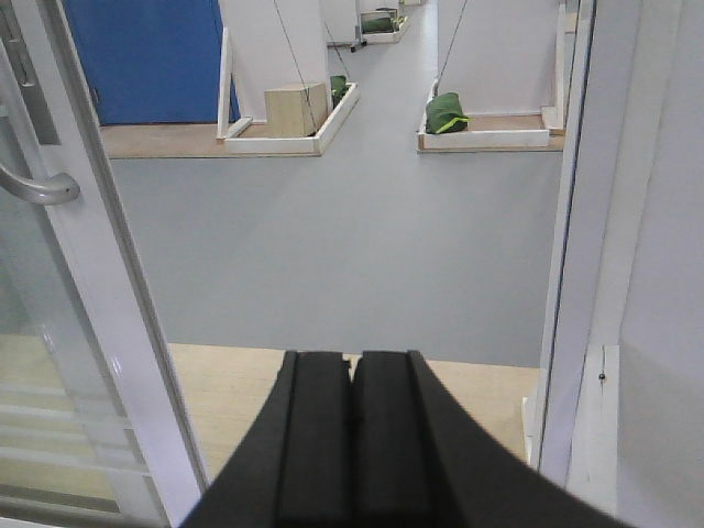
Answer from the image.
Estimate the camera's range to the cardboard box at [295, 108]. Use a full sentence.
The distance between the lens and the cardboard box at [295, 108] is 110.8 in.
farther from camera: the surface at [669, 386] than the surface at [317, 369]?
Yes.
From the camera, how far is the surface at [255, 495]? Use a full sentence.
The scene depth at the surface at [255, 495] is 2.9 in.
